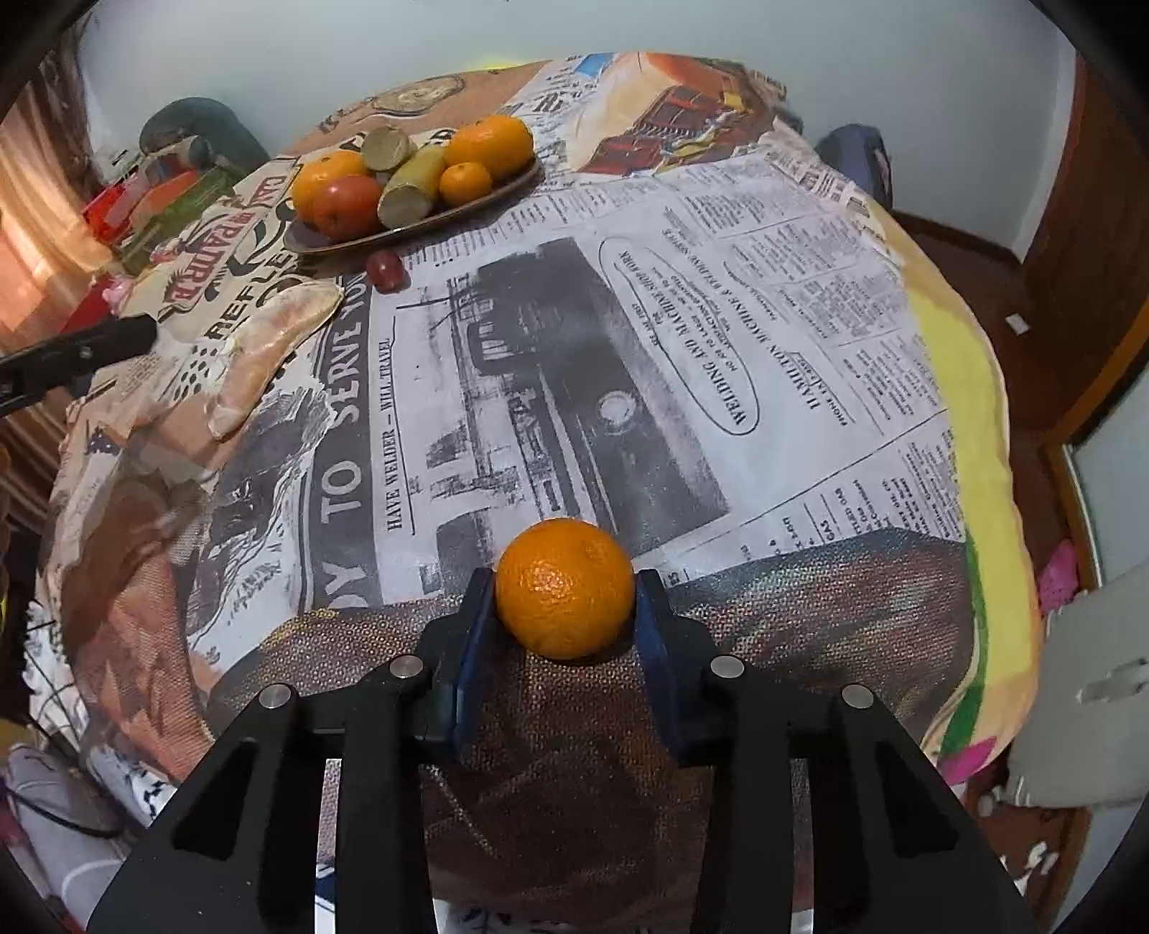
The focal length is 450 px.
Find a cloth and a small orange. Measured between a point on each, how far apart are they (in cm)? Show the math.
Cloth: at (647, 359), depth ≈ 16.1 cm
Small orange: at (566, 598), depth ≈ 10.1 cm
Gap in the image plane ≈ 7.9 cm
Depth gap = 16.1 - 10.1 = 6.0 cm
Distance = √(gap in the image plane² + depth gap²) = √(7.9² + 6.0²) = 9.9 cm
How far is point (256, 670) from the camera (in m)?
0.100
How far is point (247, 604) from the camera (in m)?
0.114
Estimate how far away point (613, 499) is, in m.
0.137
